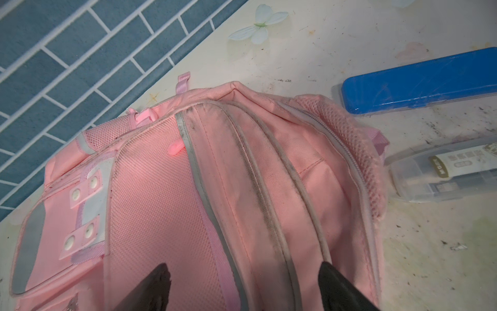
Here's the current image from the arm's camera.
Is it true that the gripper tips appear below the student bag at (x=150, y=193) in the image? Yes
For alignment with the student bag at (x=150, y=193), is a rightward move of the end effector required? No
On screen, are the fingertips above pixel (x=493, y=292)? Yes
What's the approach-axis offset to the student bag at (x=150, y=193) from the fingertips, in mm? 84
